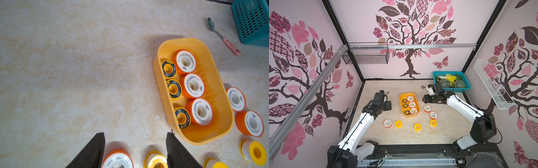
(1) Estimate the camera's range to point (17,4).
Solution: 27.5cm
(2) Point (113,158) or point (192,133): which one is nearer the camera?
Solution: point (113,158)
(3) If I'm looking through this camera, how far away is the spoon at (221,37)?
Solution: 38.8cm
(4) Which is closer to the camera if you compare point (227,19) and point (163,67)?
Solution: point (163,67)
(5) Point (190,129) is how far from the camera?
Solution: 28.1cm
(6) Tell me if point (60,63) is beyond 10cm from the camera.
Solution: yes
